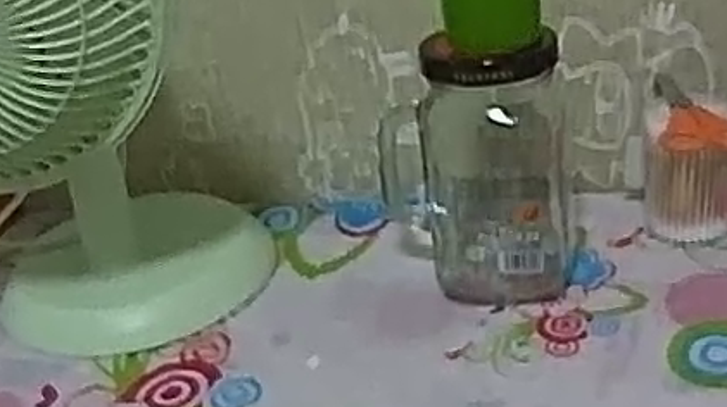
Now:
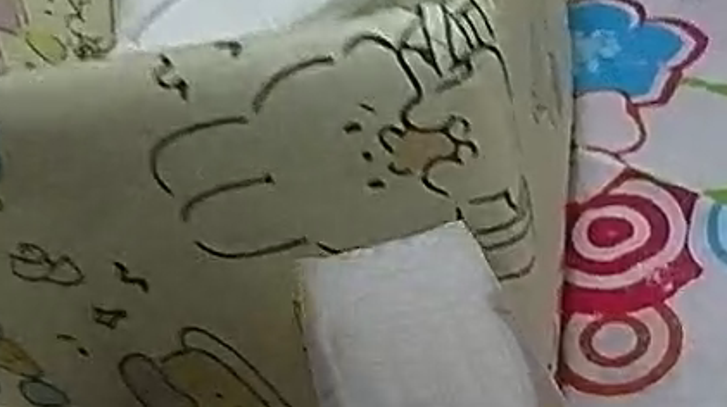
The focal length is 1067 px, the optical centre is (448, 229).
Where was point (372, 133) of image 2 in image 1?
out of view
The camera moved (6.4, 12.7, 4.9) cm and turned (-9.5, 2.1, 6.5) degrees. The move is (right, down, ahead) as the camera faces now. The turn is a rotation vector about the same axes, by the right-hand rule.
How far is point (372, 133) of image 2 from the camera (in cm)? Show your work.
In image 1: out of view, so can't triangulate
Depth ≈ 16.0 cm
